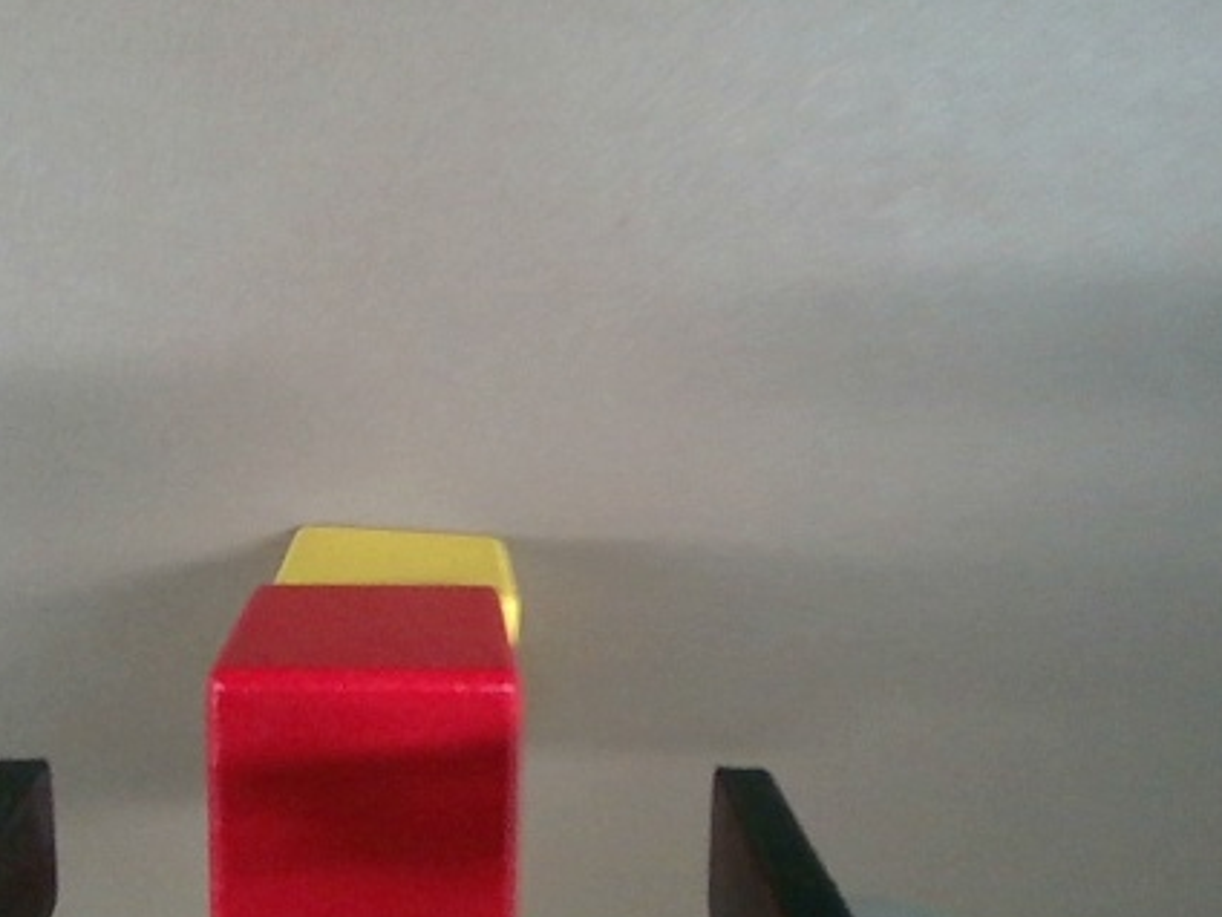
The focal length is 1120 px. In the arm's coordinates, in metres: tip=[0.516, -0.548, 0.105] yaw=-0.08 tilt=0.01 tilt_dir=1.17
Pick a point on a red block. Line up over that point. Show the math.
Red block: pixel (367, 705)
Going straight down, the gripper lands at: (391, 785)
Error right in the image ≈ -0.003 m
Error up in the image ≈ 0.014 m
Image right, in the arm's axes = (cos(yaw), sin(yaw)) = (cos(-0.08), sin(-0.08)) = (0.997, -0.080)
Image up, in the arm's axes = (-sin(yaw), cos(yaw)) = (0.080, 0.997)
Move = error right × image right + error up × image up = -0.003 × (0.997, -0.080) + 0.014 × (0.080, 0.997) = (-0.002, 0.014) m
Target = tip + move = (0.516, -0.548) + (-0.002, 0.014) = (0.514, -0.534) m
Length of the move = √((-0.002)² + 0.014²) = 0.014 m
Lined up already (within 0.02 m)? 0.014 < 0.02, so yes
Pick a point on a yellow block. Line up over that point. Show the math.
Yellow block: pixel (327, 552)
Going straight down, the gripper lands at: (391, 785)
Error right in the image ≈ -0.019 m
Error up in the image ≈ 0.024 m
Image right, in the arm's axes = (cos(yaw), sin(yaw)) = (cos(-0.08), sin(-0.08)) = (0.997, -0.080)
Image up, in the arm's axes = (-sin(yaw), cos(yaw)) = (0.080, 0.997)
Move = error right × image right + error up × image up = -0.019 × (0.997, -0.080) + 0.024 × (0.080, 0.997) = (-0.017, 0.025) m
Target = tip + move = (0.516, -0.548) + (-0.017, 0.025) = (0.499, -0.523) m
Length of the move = √((-0.017)² + 0.025²) = 0.030 m
Lined up already (within 0.02 m)? 0.030 ≥ 0.02, so no
